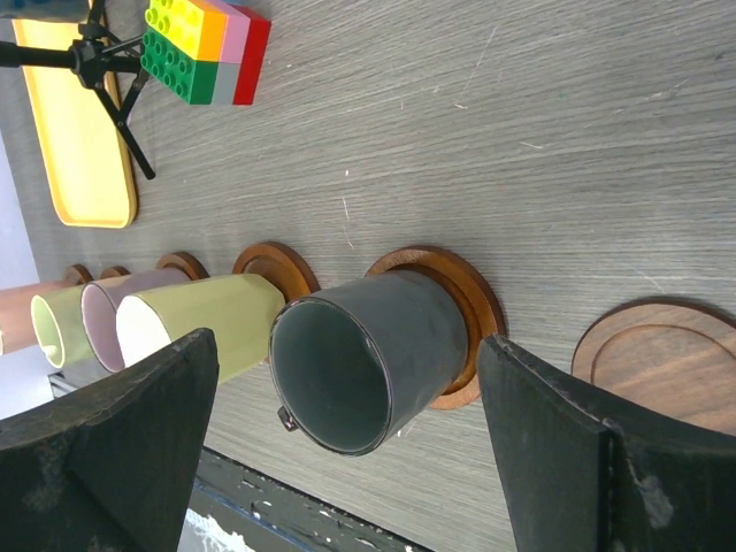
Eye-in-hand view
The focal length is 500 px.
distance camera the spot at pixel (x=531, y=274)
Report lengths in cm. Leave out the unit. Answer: 28.1
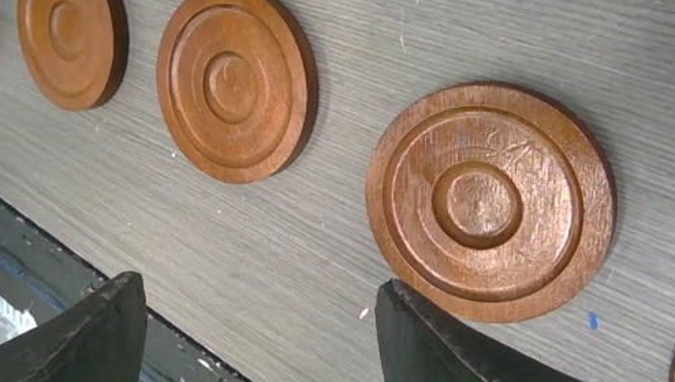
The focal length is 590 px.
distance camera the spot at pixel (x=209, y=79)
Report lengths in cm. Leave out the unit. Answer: 33.8
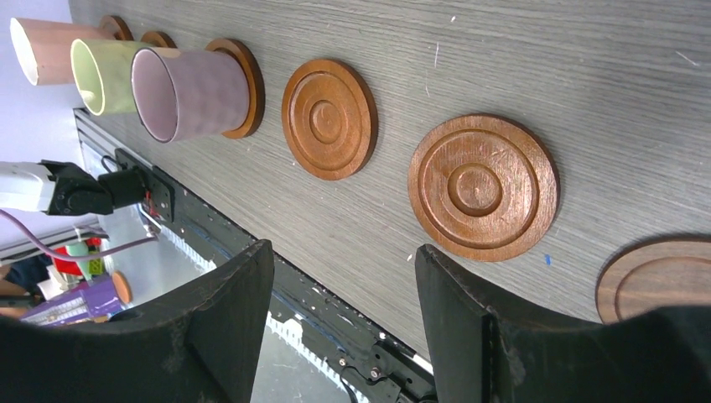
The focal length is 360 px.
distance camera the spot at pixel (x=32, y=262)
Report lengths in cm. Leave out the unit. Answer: 137.5
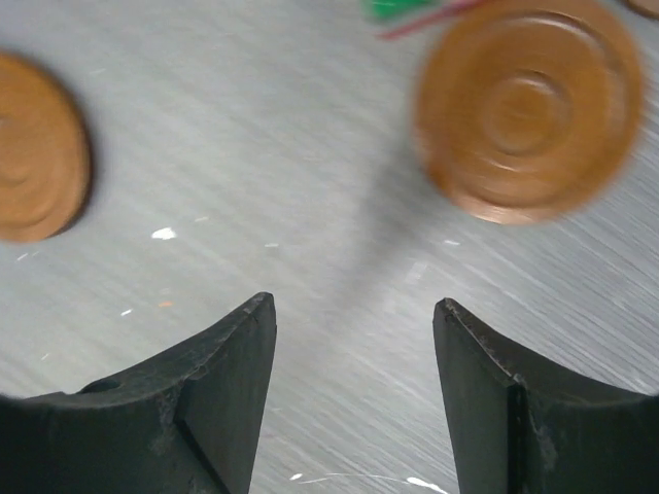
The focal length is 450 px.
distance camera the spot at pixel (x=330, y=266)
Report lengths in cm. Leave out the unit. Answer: 26.0
